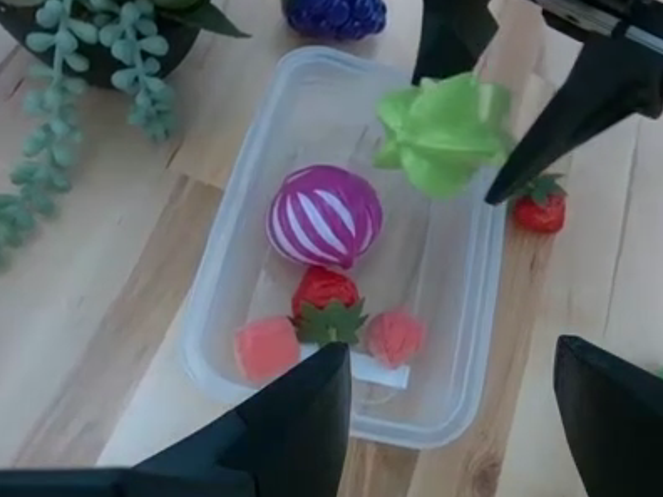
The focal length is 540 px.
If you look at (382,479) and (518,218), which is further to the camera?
(518,218)

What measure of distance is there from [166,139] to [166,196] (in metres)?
0.032

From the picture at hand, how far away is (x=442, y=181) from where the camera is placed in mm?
207

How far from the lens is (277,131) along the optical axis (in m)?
0.257

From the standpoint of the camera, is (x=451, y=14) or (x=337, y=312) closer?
(x=451, y=14)

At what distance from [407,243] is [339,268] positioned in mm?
44

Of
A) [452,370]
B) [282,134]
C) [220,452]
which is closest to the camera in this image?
[220,452]

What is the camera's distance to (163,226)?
0.907ft

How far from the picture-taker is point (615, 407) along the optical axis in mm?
75

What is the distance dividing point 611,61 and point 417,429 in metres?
0.153

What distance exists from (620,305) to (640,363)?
1.43 inches

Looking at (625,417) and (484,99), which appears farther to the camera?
(484,99)

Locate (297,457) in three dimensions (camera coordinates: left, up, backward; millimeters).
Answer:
(4, -27, -70)

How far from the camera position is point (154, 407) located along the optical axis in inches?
9.63

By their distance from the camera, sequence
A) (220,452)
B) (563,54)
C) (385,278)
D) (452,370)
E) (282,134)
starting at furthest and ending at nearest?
(563,54), (282,134), (385,278), (452,370), (220,452)

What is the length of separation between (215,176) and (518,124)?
0.634 feet

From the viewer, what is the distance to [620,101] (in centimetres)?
19.9

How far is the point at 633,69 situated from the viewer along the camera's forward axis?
176 millimetres

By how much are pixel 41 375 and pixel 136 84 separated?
0.130 meters

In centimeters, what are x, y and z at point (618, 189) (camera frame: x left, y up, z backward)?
(-19.1, 3.9, -34.0)

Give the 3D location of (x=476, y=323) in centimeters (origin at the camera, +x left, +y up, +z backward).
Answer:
(-6.3, -3.3, -23.0)

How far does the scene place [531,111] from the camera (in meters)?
0.350

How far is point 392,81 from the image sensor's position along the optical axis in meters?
0.270
